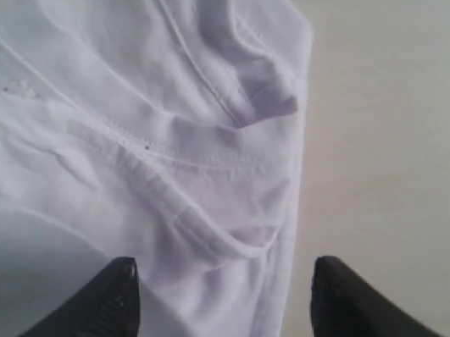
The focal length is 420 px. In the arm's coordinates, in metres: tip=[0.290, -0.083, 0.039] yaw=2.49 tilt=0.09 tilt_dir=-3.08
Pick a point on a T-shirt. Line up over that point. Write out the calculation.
T-shirt: at (164, 170)
Spot straight below the gripper: (218, 224)
Offset right in the image: about -0.021 m
Offset up in the image: about 0.019 m
Image right, in the arm's axes = (cos(yaw), sin(yaw)) = (cos(2.49), sin(2.49)) = (-0.795, 0.606)
Image up, in the arm's axes = (-sin(yaw), cos(yaw)) = (-0.606, -0.795)
Move = offset right * image right + offset up * image up = -0.021 * (-0.795, 0.606) + 0.019 * (-0.606, -0.795) = (0.005, -0.028) m
Target = tip + move = (0.290, -0.083) + (0.005, -0.028) = (0.295, -0.111) m
Distance to move = sqrt(0.005^2 + (-0.028)^2) = 0.028 m
Lined up before the move (within 0.02 m)? 0.028 >= 0.02, so no
